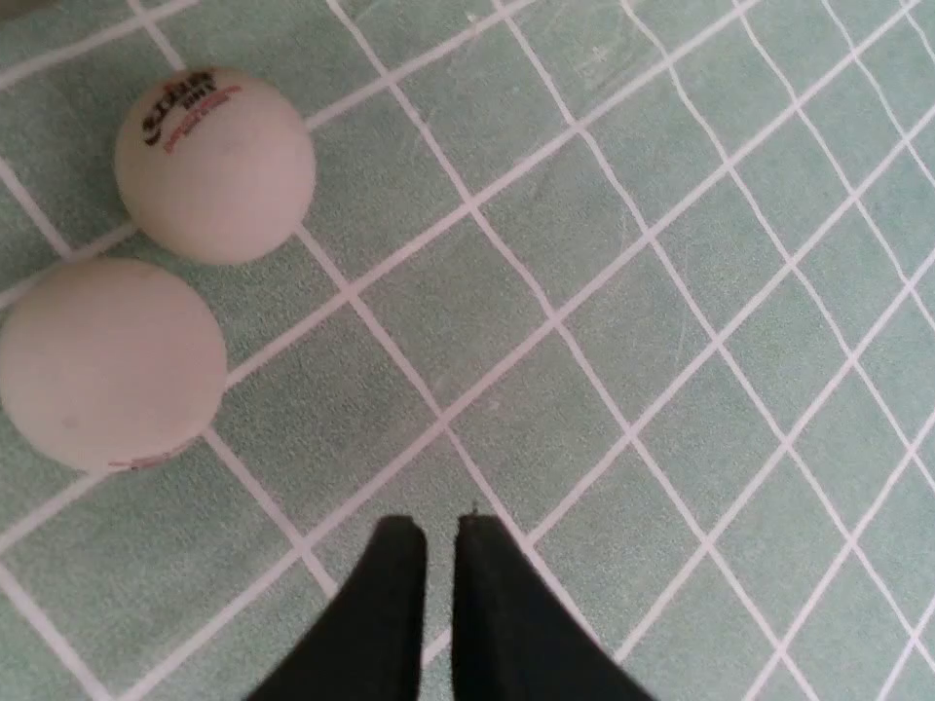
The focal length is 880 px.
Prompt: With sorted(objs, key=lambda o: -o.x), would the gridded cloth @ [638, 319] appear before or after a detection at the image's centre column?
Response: Before

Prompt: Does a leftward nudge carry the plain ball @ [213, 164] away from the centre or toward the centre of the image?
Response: Away from the centre

